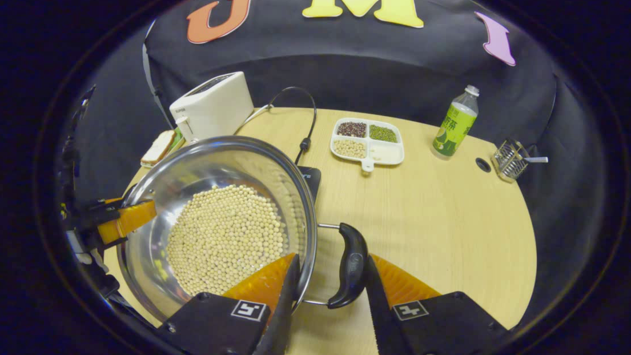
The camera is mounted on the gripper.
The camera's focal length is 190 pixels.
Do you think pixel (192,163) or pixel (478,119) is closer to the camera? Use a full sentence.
Looking at pixel (192,163) and pixel (478,119), the camera sits closer to pixel (192,163).
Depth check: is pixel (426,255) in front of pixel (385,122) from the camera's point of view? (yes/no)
yes
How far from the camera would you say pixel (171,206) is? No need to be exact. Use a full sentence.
From the lens, pixel (171,206) is about 0.21 m away.
